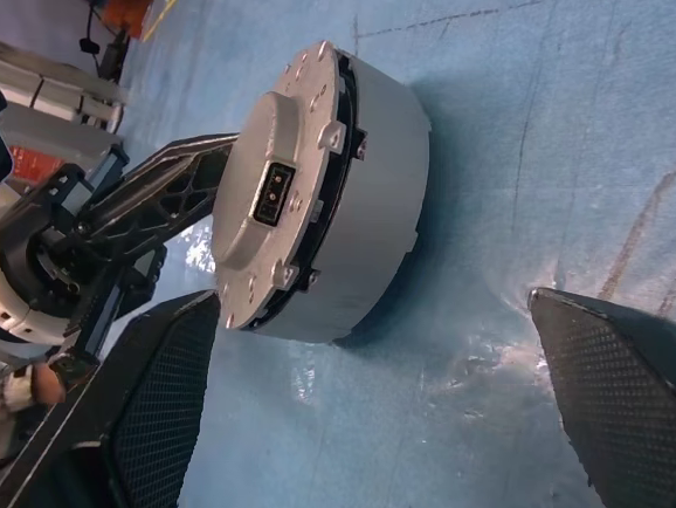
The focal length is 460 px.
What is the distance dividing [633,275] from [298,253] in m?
0.073

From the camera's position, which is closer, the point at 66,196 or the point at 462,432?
the point at 462,432

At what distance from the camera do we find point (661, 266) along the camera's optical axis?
9.0 centimetres

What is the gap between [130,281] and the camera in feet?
0.599

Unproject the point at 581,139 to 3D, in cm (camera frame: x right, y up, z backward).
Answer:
(5.6, 2.6, -10.7)

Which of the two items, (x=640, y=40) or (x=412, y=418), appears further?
(x=412, y=418)

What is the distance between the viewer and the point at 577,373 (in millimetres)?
84

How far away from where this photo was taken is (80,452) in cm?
5.6

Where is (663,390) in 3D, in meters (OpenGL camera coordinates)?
(0.045, -0.019, -0.064)

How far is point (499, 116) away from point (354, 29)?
0.102m

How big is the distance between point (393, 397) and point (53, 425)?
97 mm

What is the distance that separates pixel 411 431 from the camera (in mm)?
129

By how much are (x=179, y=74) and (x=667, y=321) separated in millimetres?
514

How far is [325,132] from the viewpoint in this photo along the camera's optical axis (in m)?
0.113

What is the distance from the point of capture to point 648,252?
92mm

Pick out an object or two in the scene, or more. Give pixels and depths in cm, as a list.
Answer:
- lid (276,193): 12.2 cm
- blue table (517,112): 12.3 cm
- motor housing (370,205): 11.7 cm

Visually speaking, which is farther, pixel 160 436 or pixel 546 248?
pixel 546 248

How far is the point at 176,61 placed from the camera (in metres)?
0.534
